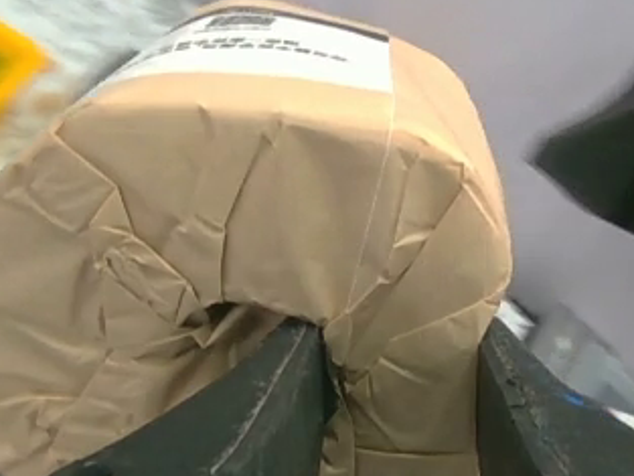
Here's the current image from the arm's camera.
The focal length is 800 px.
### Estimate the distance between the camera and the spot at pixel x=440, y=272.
Roughly 13.0 cm

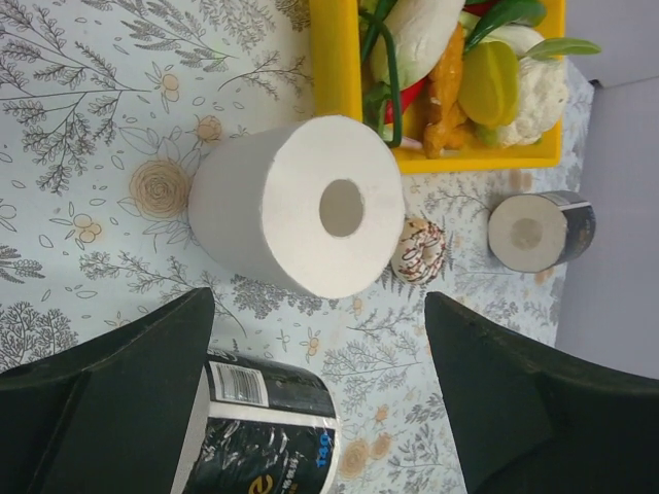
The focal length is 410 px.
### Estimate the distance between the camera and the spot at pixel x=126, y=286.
Roughly 26.1 cm

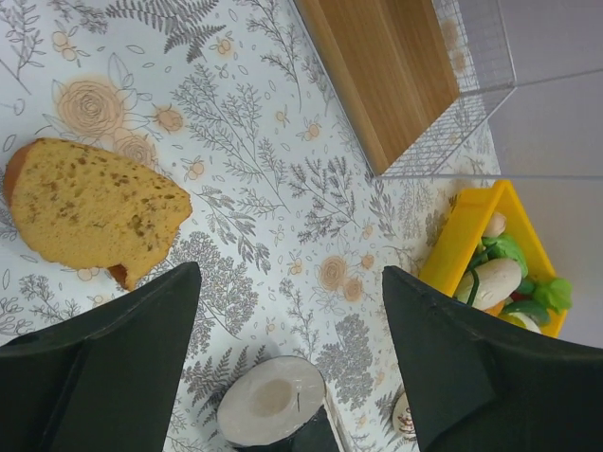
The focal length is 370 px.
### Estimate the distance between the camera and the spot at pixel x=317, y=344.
Roughly 41.8 cm

